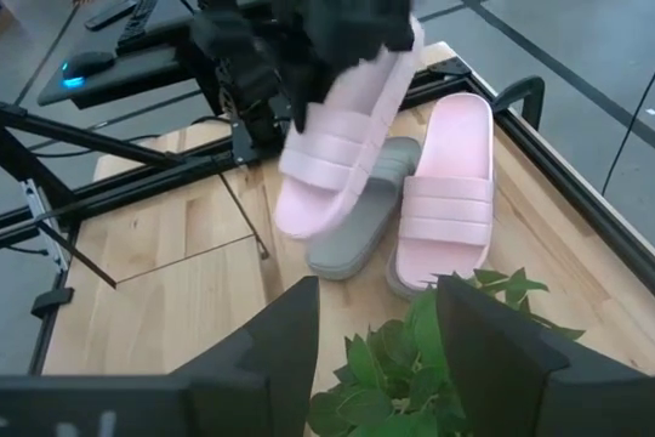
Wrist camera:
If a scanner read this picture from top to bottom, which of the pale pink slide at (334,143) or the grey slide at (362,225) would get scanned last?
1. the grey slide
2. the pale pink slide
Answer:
1
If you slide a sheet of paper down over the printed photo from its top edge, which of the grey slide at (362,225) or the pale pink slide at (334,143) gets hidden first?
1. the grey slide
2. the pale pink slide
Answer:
2
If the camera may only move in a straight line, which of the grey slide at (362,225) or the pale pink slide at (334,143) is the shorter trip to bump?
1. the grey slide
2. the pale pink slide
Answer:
2
